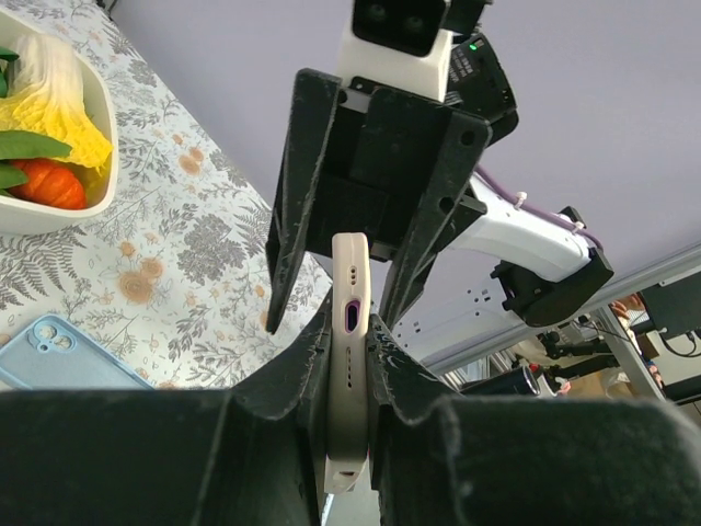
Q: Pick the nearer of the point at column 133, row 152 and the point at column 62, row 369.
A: The point at column 62, row 369
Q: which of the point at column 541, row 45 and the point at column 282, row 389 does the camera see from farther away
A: The point at column 541, row 45
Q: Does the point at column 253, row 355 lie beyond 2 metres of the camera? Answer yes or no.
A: No
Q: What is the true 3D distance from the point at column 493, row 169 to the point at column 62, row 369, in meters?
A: 0.714 metres
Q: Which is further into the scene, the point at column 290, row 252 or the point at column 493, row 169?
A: The point at column 493, row 169
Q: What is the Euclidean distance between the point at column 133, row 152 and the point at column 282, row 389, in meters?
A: 0.679 metres
